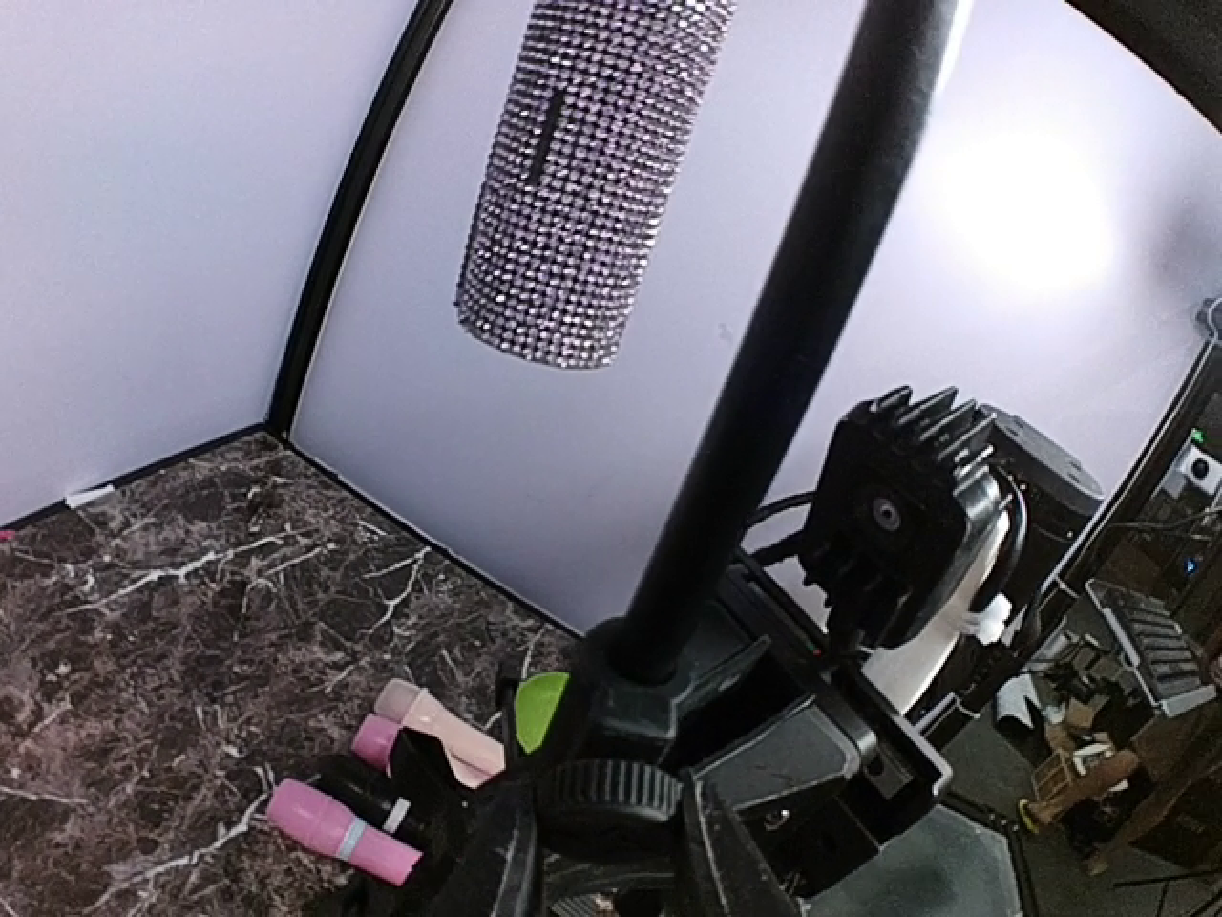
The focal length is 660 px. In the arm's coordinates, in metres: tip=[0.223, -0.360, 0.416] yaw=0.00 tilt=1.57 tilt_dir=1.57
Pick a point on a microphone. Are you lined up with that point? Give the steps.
Microphone: at (613, 75)
Going straight down, the gripper lands at: (610, 808)
Error right in the picture ~ -0.046 m
Error up in the picture ~ 0.053 m
Picture right, in the arm's axes = (cos(yaw), sin(yaw)) = (cos(0.00), sin(0.00)) = (1.000, 0.000)
Picture up, in the arm's axes = (-sin(yaw), cos(yaw)) = (0.000, 1.000)
Move = error right * picture right + error up * picture up = -0.046 * (1.000, 0.000) + 0.053 * (0.000, 1.000) = (-0.046, 0.053) m
Goal = tip + move = (0.223, -0.360) + (-0.046, 0.053) = (0.177, -0.307) m
Distance to move = sqrt((-0.046)**2 + 0.053**2) = 0.070 m
Lined up (within 0.02 m)? 0.070 >= 0.02, so no
